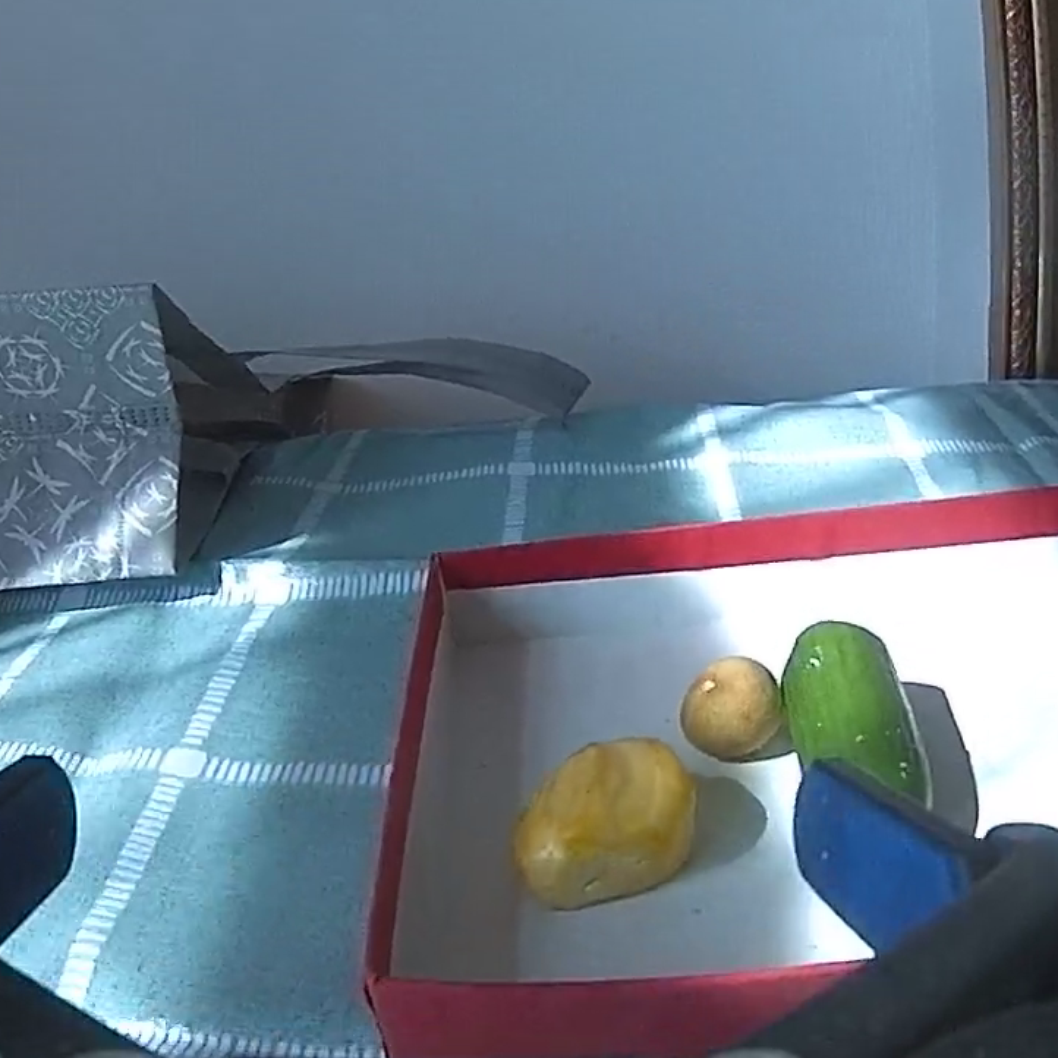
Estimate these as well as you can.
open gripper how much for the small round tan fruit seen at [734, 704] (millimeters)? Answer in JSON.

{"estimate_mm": 28}

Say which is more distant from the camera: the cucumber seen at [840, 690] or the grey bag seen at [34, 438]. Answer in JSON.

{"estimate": "grey bag"}

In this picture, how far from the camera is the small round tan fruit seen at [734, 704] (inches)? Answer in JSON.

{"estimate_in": 11.1}

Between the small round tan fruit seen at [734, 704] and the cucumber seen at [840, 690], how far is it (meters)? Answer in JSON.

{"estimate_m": 0.031}

